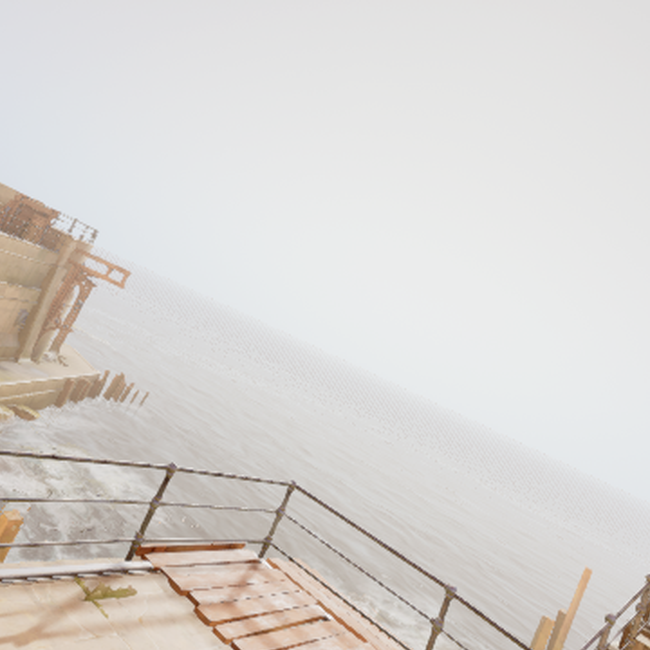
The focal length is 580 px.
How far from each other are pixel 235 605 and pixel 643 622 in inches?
200

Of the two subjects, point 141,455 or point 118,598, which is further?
point 141,455

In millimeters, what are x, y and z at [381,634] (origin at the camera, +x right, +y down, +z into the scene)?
(642, 3350, 7021)

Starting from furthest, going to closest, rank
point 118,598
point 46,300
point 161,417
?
1. point 161,417
2. point 46,300
3. point 118,598

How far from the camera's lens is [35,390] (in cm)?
3000

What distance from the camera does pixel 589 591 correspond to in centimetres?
5594

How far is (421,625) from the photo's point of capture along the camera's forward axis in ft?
92.9

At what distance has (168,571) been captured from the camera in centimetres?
620

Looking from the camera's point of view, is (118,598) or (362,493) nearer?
(118,598)

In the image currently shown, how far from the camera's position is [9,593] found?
4810 millimetres

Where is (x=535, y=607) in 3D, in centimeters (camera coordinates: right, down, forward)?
(1422, 1849, 4199)

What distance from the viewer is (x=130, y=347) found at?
237 ft

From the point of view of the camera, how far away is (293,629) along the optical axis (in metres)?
6.22

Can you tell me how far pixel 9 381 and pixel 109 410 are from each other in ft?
39.3

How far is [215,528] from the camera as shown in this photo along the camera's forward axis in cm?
2912

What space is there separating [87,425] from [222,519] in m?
10.6

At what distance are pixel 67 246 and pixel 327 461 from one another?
116 feet

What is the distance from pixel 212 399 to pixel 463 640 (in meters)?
38.0

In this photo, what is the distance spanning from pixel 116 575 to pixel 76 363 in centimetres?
3448

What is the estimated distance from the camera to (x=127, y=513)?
25.4 meters

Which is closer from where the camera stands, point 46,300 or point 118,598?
point 118,598

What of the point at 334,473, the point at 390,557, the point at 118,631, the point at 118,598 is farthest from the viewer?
the point at 334,473

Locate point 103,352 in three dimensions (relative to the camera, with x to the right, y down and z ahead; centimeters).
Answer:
(-2243, 224, 6026)
